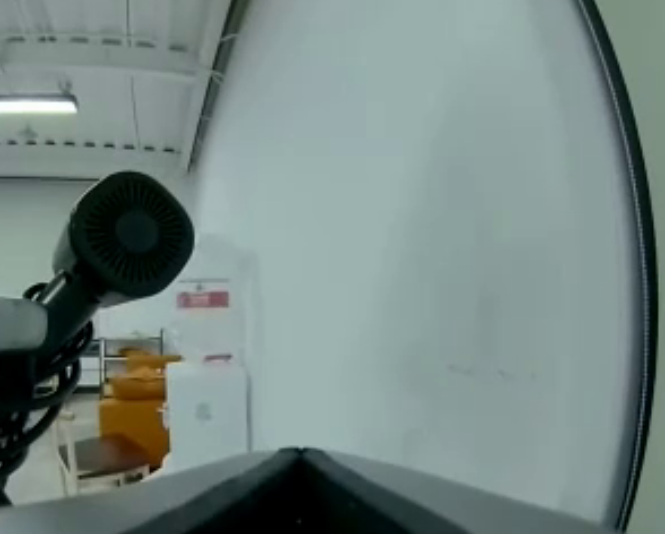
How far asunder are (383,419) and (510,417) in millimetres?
224

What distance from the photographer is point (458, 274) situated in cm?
38.7

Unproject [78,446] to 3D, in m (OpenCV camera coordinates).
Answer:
(-1.177, 0.837, 1.225)

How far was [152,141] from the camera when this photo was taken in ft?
12.284

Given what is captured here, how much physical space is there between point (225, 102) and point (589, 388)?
8.150 ft

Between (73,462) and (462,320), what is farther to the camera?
(73,462)

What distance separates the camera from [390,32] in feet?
1.677

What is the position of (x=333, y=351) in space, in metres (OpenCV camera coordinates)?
(0.003, 0.163, 0.645)

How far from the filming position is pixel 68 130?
3.112m

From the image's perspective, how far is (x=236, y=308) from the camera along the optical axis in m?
1.239

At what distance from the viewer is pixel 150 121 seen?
324.5cm

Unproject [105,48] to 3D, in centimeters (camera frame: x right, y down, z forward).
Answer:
(-165.7, -166.7, 201.1)

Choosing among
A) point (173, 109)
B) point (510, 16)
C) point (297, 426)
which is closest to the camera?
point (510, 16)

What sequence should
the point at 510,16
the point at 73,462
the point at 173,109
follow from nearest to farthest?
1. the point at 510,16
2. the point at 73,462
3. the point at 173,109

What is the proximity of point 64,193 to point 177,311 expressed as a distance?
384.4cm

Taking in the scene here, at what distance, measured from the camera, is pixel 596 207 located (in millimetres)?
251

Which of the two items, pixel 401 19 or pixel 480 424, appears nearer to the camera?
pixel 480 424

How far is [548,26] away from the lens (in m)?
0.276

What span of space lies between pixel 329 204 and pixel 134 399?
5.415ft

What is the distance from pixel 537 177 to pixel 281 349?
75.5 cm

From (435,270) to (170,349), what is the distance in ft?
13.591

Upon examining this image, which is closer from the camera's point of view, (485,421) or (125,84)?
(485,421)

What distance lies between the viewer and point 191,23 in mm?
1998
